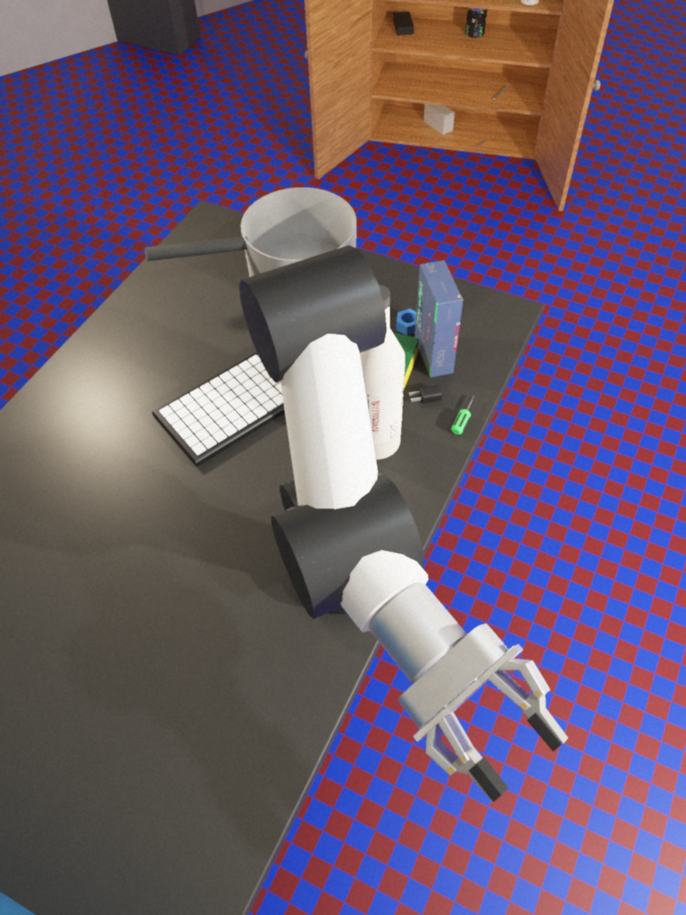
The pot @ x=280, y=230 and the keyboard @ x=222, y=410 are 0.4 meters apart.
The camera is separated from the box @ x=438, y=317 by 1.2 meters.
When the screwdriver @ x=462, y=419 and point x=213, y=79 are compared by camera distance, the farther is point x=213, y=79.
The z-distance from the camera to point x=220, y=855 is 0.9 meters.
